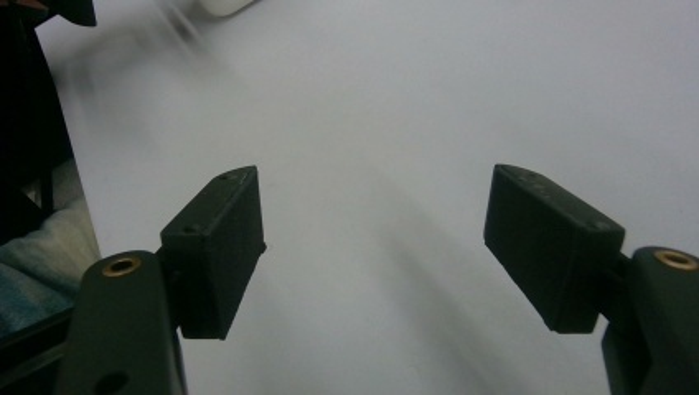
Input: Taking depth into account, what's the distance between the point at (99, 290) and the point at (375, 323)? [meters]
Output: 0.111 meters
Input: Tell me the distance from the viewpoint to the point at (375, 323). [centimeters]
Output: 15.3 centimeters
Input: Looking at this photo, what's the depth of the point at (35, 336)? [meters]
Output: 0.199 meters
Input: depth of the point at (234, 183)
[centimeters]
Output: 9.1 centimeters
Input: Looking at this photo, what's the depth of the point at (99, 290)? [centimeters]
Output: 6.4 centimeters
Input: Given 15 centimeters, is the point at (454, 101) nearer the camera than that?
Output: no
